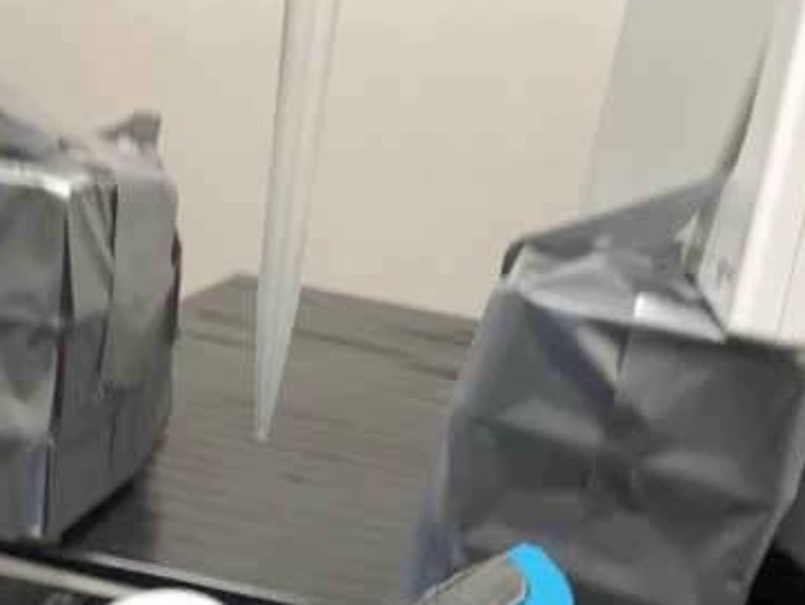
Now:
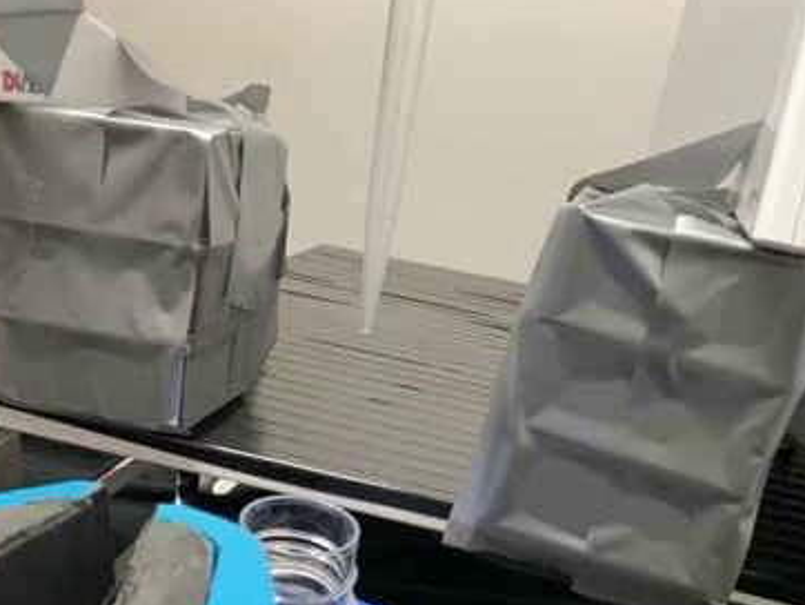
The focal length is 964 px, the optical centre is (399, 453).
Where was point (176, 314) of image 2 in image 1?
[34, 404]
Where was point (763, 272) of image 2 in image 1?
[740, 368]
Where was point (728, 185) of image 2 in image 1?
[685, 237]
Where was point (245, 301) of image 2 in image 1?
[126, 377]
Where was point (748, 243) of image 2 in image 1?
[721, 333]
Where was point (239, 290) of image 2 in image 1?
[116, 366]
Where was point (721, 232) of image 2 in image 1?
[688, 316]
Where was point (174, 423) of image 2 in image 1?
[37, 532]
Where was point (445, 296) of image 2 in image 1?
[371, 335]
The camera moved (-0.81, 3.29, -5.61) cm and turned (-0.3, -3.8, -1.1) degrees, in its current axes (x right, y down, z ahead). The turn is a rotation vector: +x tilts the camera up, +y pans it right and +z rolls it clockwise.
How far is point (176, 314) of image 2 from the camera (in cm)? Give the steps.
In image 1: (34, 404)
Lens distortion: small
Corrected for the turn = (34, 404) rotated by (0.3, 3.8, 1.1) degrees = (106, 394)
Parallax in y = 394 - 314 = 80 px
Pixels from centre = 394 - 453 = -59 px
Depth = (focal length * move down - pixels from centre * move ahead) / parallax = (964 * 3.29 - (-59) * (-5.61)) / 80 = (3171.56 - 330.99) / 80 = 2840.57 / 80 = 35.5 cm
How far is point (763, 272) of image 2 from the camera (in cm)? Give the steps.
In image 1: (740, 368)
Lens distortion: small
Corrected for the turn = (740, 368) rotated by (0.3, 3.8, 1.1) degrees = (816, 368)
Parallax in y = 368 - 272 = 96 px
Pixels from centre = 368 - 453 = -85 px
Depth = (focal length * move down - pixels from centre * move ahead) / parallax = (964 * 3.29 - (-85) * (-5.61)) / 96 = (3171.56 - 476.85) / 96 = 2694.71 / 96 = 28.1 cm
